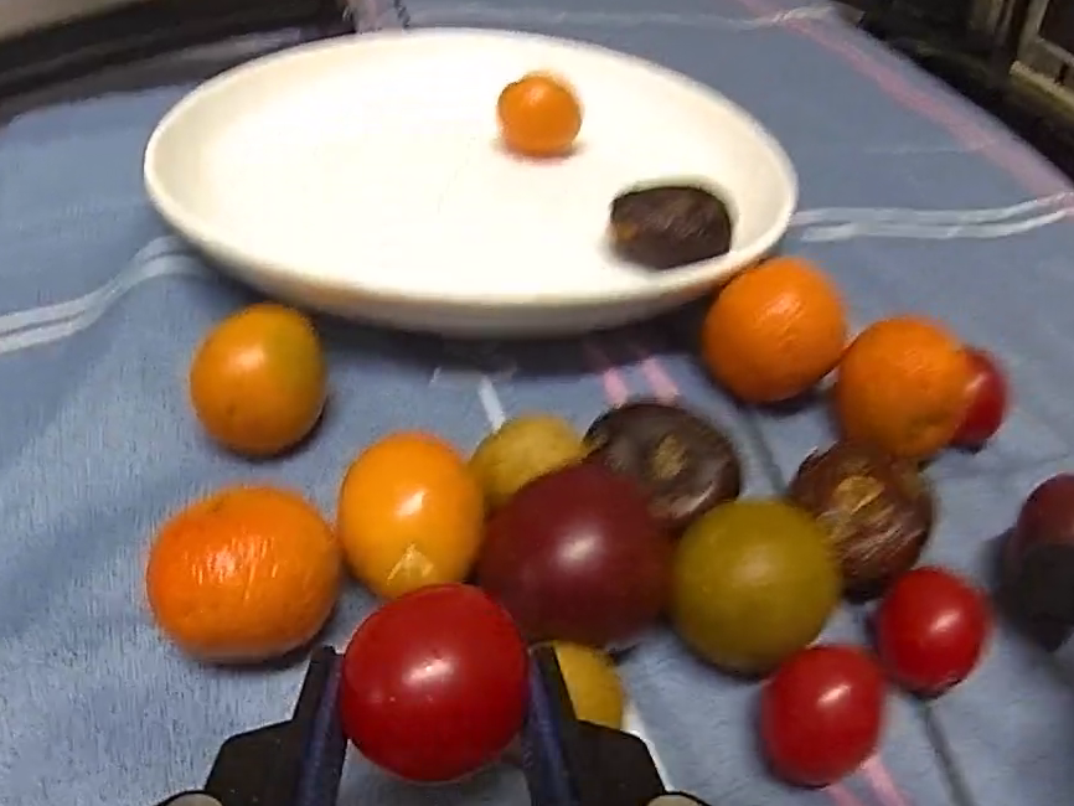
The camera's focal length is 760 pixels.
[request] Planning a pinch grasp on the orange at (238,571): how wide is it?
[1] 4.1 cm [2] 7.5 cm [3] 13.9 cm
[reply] [1]
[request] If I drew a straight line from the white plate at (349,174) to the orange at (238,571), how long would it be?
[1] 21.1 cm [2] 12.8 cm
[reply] [1]
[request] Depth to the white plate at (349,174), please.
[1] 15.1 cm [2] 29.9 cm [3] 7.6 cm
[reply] [2]
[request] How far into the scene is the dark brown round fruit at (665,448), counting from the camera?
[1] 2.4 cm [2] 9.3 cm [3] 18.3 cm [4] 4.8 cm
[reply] [3]
